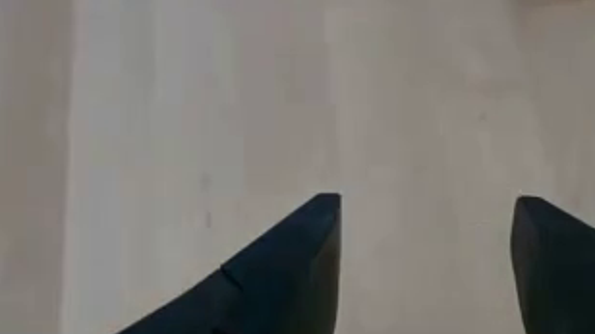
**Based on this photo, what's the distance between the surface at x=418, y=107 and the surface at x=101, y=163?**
approximately 0.162 metres

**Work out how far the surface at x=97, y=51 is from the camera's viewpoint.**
approximately 0.352 metres

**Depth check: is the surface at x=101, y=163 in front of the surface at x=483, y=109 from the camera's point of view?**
no

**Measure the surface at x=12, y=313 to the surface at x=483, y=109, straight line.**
approximately 0.245 metres

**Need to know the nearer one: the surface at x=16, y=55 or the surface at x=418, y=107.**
the surface at x=418, y=107

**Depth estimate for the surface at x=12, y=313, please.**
approximately 0.321 metres

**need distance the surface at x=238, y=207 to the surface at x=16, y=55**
approximately 0.164 metres

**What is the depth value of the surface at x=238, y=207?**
approximately 0.305 metres

